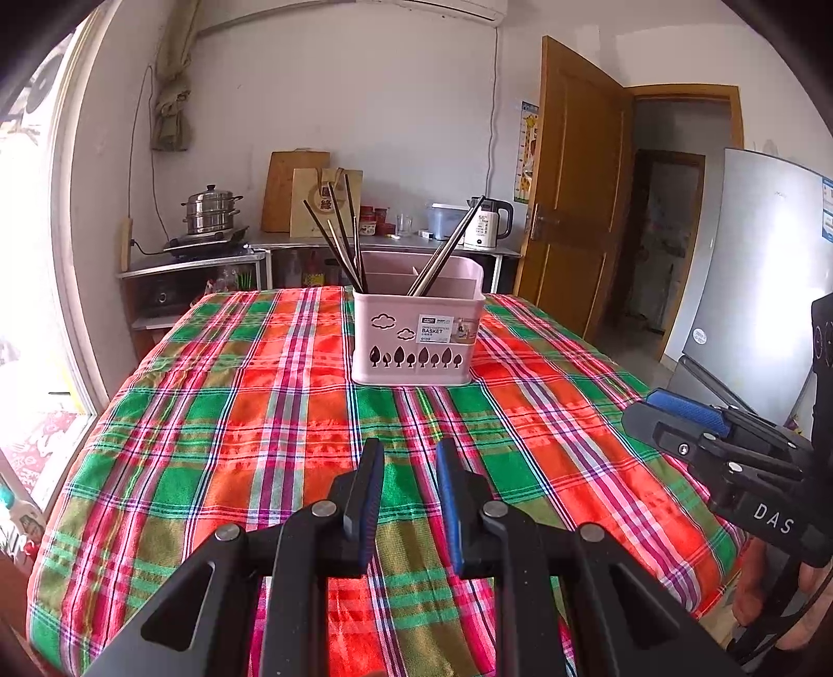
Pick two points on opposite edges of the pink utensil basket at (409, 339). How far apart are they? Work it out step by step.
True size ≈ 13.9 cm
Edges: (354, 317), (478, 321)
Size in pixels = √((478 − 354)² + (321 − 317)²) = 124 px
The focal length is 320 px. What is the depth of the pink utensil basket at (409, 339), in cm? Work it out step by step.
Distance = focal length × true size / size in pixels = 320 × 13.9 / 124 = 35.9 cm
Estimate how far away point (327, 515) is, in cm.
7.4
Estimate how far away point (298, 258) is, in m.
1.45
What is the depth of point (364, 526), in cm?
7.5
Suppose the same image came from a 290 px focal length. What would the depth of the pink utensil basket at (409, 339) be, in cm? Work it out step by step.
Distance = focal length × true size / size in pixels = 290 × 13.9 / 124 = 32.5 cm
